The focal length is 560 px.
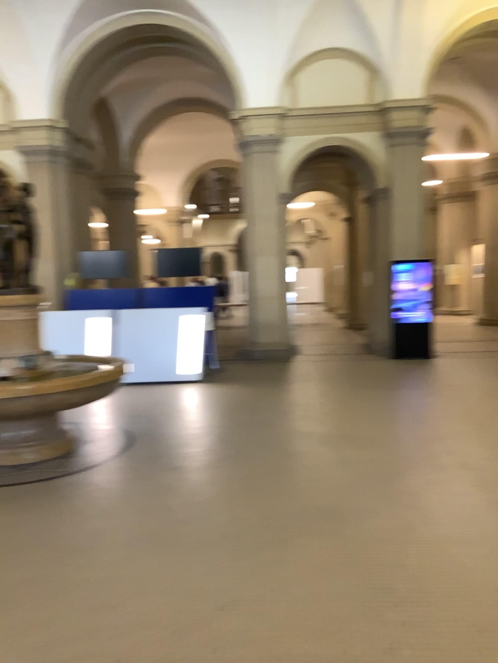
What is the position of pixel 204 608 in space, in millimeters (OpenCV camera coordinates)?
(-207, 1369, 2670)

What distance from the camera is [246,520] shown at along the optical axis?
359cm

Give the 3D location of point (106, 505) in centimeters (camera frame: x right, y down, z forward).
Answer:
(-100, 128, 391)

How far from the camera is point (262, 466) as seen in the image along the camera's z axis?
4.61 m

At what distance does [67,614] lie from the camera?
2662 mm

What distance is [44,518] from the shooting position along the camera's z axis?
3738 mm

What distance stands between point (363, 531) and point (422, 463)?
136 centimetres

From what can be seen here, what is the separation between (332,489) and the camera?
13.4 ft

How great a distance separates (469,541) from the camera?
3.26 meters

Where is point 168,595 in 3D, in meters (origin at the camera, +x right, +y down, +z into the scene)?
(-0.40, 1.36, 2.78)

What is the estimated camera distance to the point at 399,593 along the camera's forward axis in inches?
108

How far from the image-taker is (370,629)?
247 centimetres

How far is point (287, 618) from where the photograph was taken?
2.57 metres

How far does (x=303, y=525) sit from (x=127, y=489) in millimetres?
1433
